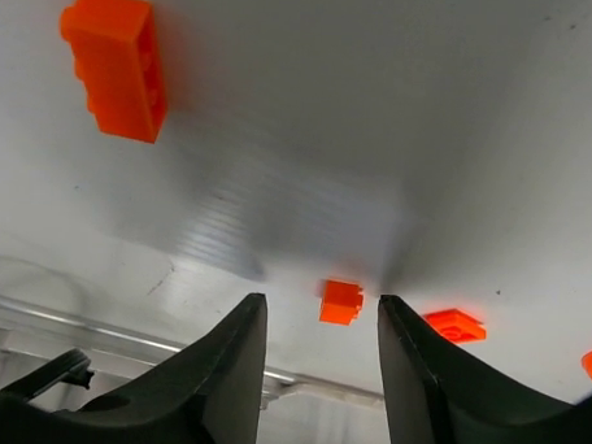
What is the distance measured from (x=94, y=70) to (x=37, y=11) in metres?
0.012

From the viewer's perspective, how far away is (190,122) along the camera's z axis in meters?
0.094

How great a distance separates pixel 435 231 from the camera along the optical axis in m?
0.113

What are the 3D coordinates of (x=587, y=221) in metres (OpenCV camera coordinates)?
(0.059, 0.000, 0.099)

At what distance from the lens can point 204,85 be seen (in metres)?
0.085

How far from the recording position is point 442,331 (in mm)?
158

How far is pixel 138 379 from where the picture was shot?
0.087 metres

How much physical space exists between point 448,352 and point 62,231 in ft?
0.366

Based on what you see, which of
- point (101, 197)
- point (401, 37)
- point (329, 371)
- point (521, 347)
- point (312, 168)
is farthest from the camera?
point (329, 371)

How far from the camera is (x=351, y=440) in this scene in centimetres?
39.6

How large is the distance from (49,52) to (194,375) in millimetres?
58

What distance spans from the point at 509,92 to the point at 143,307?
16.5 cm

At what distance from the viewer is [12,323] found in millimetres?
224

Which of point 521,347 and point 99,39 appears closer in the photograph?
point 99,39

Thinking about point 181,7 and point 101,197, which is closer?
point 181,7

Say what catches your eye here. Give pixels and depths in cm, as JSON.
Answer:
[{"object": "orange lego", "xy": [343, 300], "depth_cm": 14.7}, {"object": "desk", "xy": [426, 68], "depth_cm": 7.3}]

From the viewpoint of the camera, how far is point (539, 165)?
0.087 m

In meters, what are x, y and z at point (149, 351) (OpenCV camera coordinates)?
(-0.068, 0.060, 0.242)
